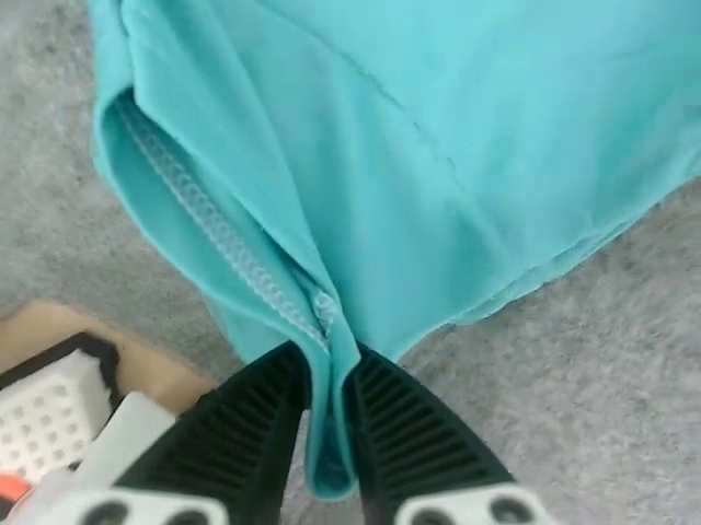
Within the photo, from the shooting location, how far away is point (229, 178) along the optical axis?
131 mm

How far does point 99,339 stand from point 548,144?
173 mm

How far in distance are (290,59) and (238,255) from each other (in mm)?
54

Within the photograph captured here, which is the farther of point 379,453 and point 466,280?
point 466,280

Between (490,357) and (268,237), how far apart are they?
0.297ft

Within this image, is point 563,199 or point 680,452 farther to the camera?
point 680,452

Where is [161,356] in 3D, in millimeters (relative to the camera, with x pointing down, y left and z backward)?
(35, 76, -189)

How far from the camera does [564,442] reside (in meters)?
0.190

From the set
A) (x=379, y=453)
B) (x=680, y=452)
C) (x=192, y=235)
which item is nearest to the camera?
(x=379, y=453)

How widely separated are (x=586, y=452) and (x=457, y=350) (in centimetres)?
7.1

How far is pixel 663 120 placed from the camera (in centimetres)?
13.8

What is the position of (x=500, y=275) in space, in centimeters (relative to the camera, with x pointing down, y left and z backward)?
(0.4, -4.1, -14.6)

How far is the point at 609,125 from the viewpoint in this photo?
0.138 m

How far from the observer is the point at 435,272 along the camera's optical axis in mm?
148

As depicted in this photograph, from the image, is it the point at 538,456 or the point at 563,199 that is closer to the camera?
the point at 563,199

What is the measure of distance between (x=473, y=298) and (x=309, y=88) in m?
0.076

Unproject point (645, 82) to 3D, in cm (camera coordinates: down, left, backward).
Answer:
(-5.0, -7.8, -13.7)

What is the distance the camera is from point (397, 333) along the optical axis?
151 millimetres

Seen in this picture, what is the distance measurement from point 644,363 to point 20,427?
231 mm

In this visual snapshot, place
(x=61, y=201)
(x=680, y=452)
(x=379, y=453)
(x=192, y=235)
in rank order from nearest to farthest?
(x=379, y=453), (x=192, y=235), (x=61, y=201), (x=680, y=452)

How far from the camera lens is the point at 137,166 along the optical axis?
0.129 metres

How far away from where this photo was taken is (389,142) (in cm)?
13.8

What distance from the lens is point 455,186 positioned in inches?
5.60
